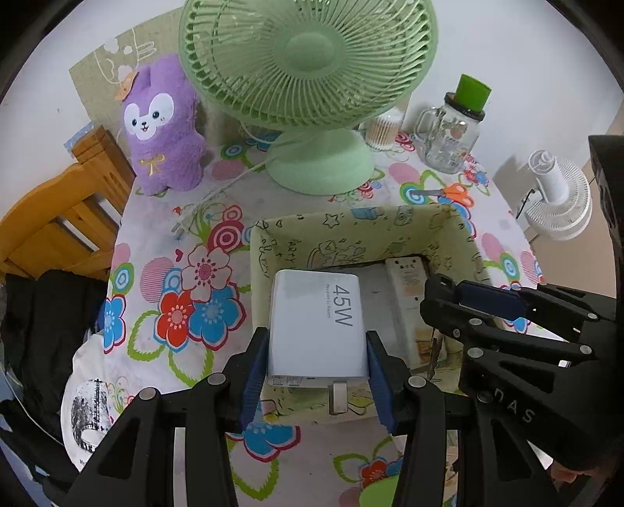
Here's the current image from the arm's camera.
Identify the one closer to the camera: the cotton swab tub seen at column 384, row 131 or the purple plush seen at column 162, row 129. purple plush
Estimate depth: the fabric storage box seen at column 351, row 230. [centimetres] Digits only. 20.3
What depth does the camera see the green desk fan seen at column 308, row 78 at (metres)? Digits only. 0.139
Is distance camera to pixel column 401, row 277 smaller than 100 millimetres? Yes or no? No.
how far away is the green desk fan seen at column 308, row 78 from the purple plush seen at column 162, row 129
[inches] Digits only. 9.0
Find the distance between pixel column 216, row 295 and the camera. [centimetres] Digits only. 26.0
